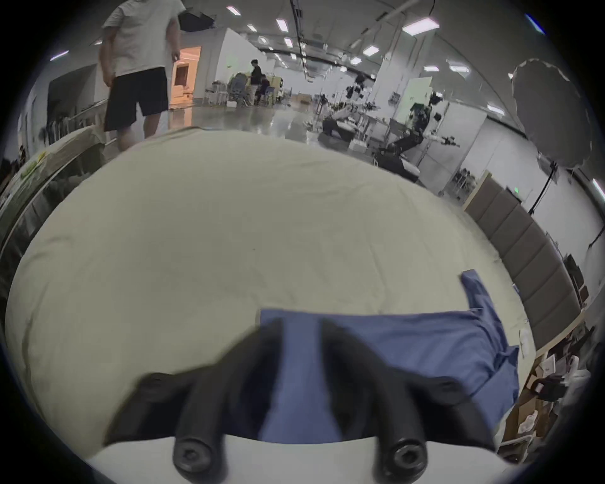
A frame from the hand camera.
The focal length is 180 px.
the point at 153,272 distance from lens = 18 centimetres
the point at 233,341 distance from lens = 16 centimetres
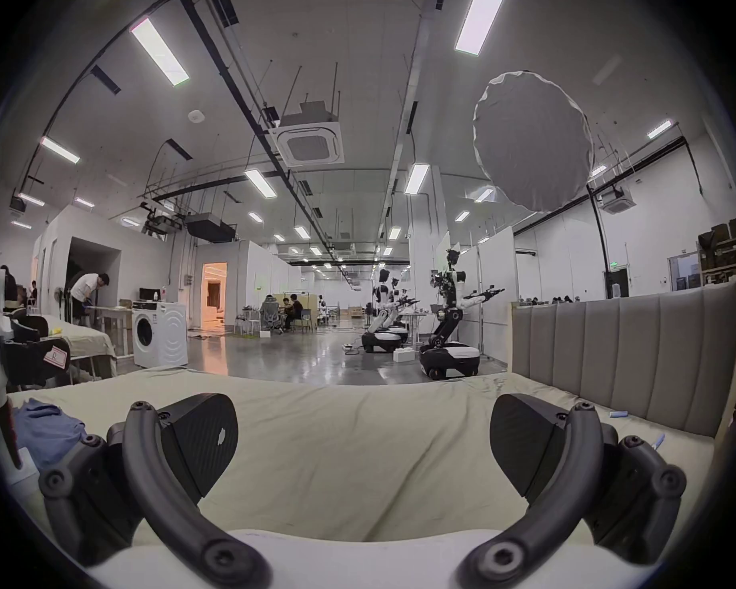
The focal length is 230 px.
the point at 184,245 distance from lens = 600 centimetres
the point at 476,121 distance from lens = 109 centimetres
